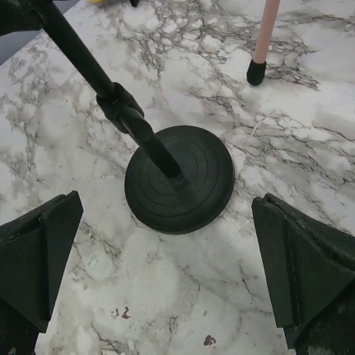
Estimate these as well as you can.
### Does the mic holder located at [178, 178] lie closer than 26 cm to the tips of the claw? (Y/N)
Y

